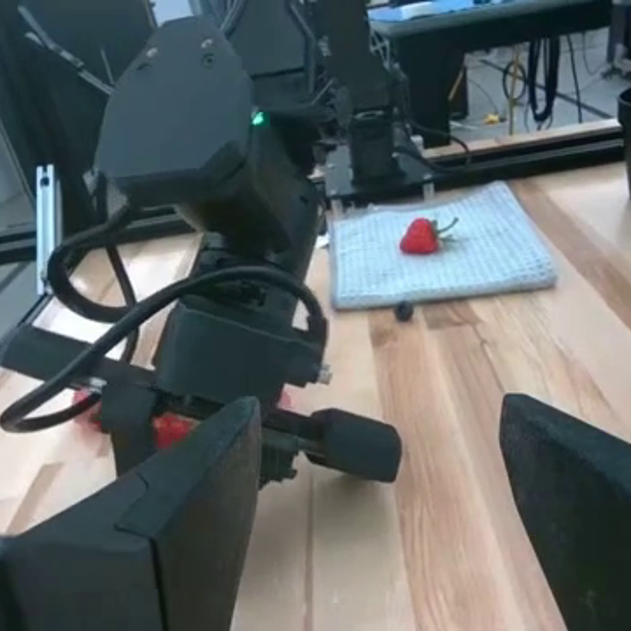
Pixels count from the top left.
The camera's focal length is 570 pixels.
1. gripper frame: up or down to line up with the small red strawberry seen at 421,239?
down
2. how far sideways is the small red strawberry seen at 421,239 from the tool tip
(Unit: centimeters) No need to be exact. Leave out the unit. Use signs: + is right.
+7
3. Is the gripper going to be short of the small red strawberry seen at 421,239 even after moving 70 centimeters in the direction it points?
Nope
